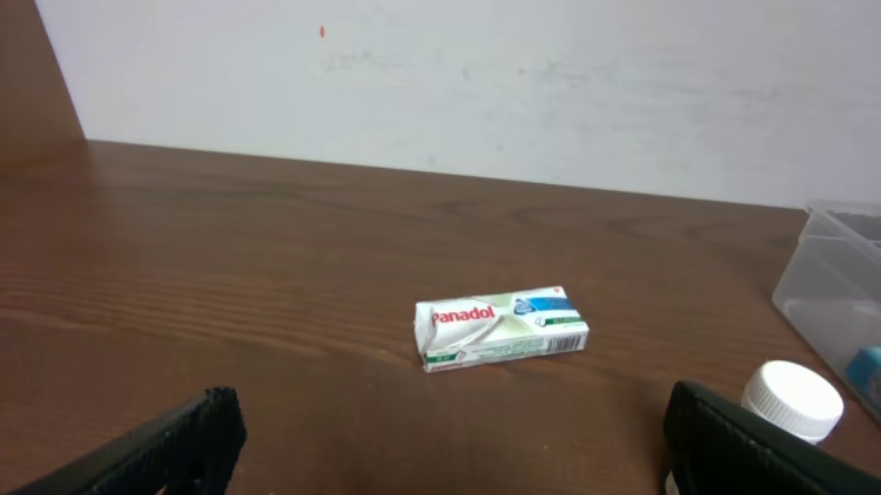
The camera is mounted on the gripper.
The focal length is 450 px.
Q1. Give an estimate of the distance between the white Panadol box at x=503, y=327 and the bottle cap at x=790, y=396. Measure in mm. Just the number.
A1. 173

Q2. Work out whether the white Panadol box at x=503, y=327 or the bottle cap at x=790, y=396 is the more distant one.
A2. white Panadol box

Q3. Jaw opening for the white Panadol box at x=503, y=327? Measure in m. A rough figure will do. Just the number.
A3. 0.05

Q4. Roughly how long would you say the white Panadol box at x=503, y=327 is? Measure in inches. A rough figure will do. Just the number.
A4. 5

